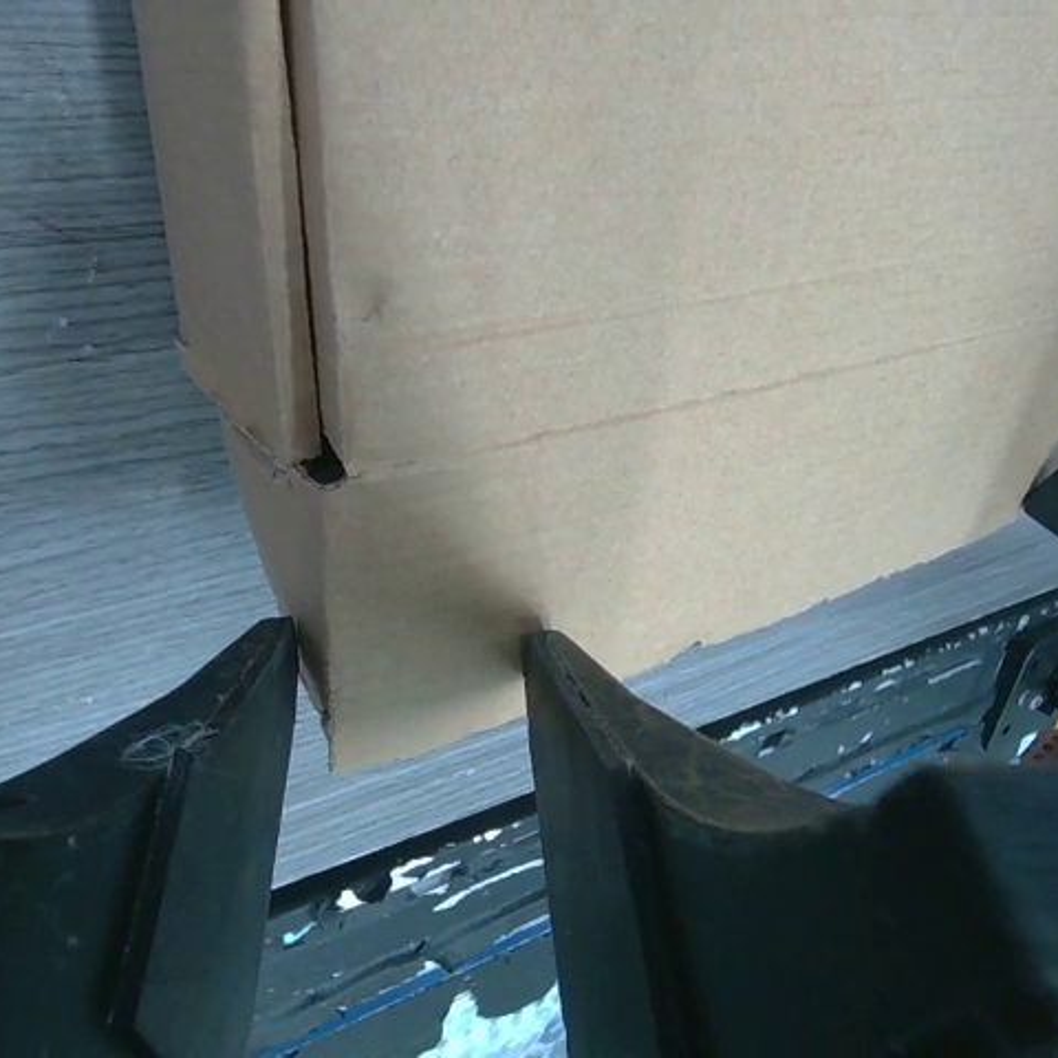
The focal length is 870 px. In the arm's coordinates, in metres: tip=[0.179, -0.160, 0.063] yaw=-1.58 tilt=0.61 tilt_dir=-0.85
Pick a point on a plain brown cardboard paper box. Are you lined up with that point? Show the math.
Plain brown cardboard paper box: pixel (682, 318)
Going straight down, the gripper lands at: (402, 631)
Error right in the picture: about 0.039 m
Error up in the picture: about 0.053 m
Picture right, in the arm's axes = (cos(yaw), sin(yaw)) = (cos(-1.58), sin(-1.58)) = (-0.009, -1.000)
Picture up, in the arm's axes = (-sin(yaw), cos(yaw)) = (1.000, -0.009)
Move = error right * picture right + error up * picture up = 0.039 * (-0.009, -1.000) + 0.053 * (1.000, -0.009) = (0.053, -0.039) m
Target = tip + move = (0.179, -0.160) + (0.053, -0.039) = (0.232, -0.199) m
Length of the move = sqrt(0.053^2 + (-0.039)^2) = 0.066 m
Lined up (within 0.02 m)? 0.066 >= 0.02, so no
